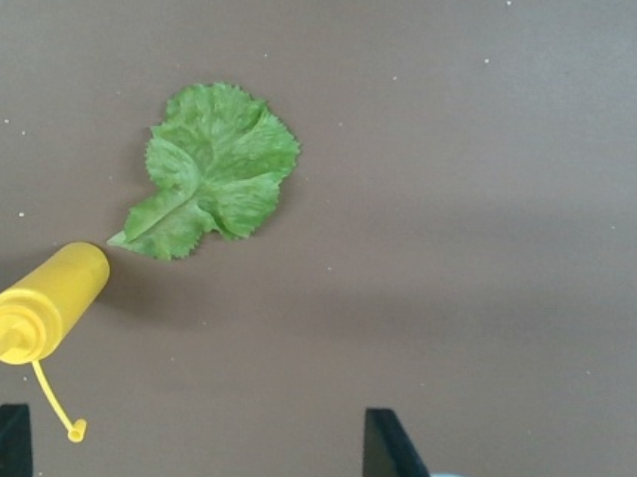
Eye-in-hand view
<question>If you want to line up with the fallen yellow squeeze bottle at (46, 302), is it a left or a right move?</question>
<answer>left</answer>
<question>The ruffled green lettuce leaf at (211, 168) closer than 560 millimeters to the fingertips?</question>
<answer>yes</answer>
<question>what's the forward distance to the fallen yellow squeeze bottle at (46, 302) from the fingertips along the gripper's axis</question>
<answer>approximately 186 millimeters</answer>
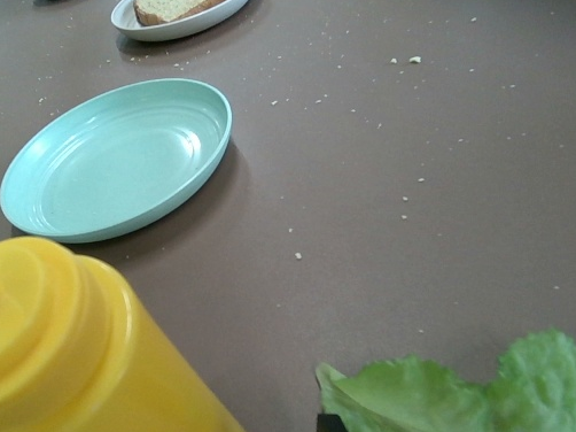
<question>If you want to line up with the lettuce at (473, 421), is it a left or a right move?</question>
<answer>right</answer>
<question>what's the forward distance to the lettuce at (473, 421) from the fingertips along the gripper's axis</question>
<answer>approximately 7 millimeters</answer>
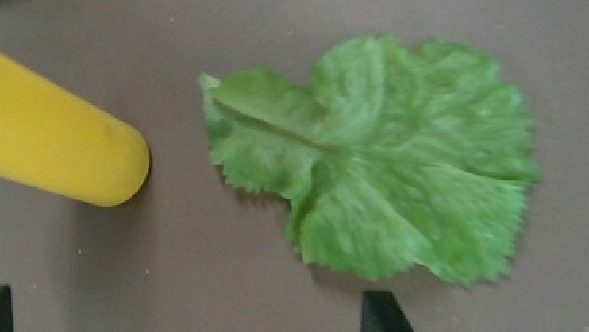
<question>If you want to line up with the yellow squeeze bottle at (5, 118), is it a left or a right move?</question>
<answer>left</answer>
<question>what's the forward distance to the yellow squeeze bottle at (5, 118) from the fingertips along the gripper's axis</question>
<answer>approximately 78 millimeters</answer>
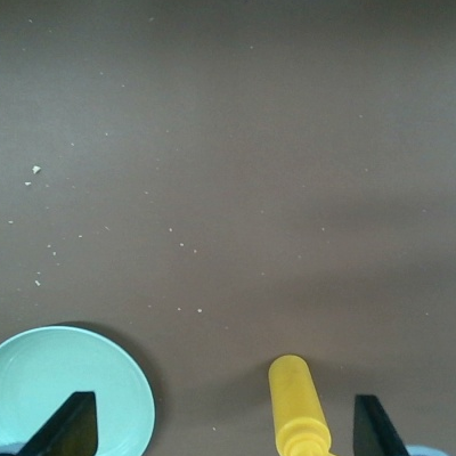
<question>If you want to line up with the yellow mustard bottle at (299, 414), is it a left or a right move?</question>
<answer>right</answer>
<question>what's the forward distance to the yellow mustard bottle at (299, 414) from the fingertips along the gripper's axis</question>
<answer>approximately 212 millimeters</answer>
